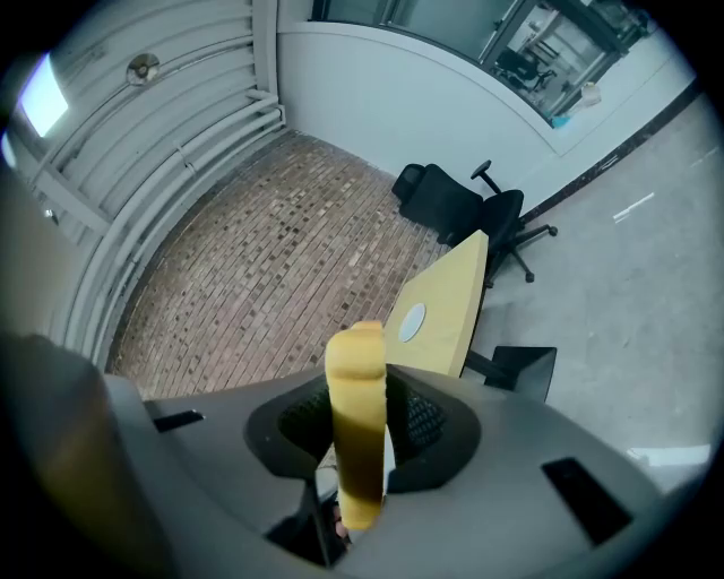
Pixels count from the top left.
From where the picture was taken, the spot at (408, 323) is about 63.7 centimeters away.
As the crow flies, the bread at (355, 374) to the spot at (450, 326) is 40.0 centimeters.
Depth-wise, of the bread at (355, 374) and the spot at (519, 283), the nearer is the bread at (355, 374).
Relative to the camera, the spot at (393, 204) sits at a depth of 149.1 centimeters.
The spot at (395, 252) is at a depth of 134.4 centimeters.
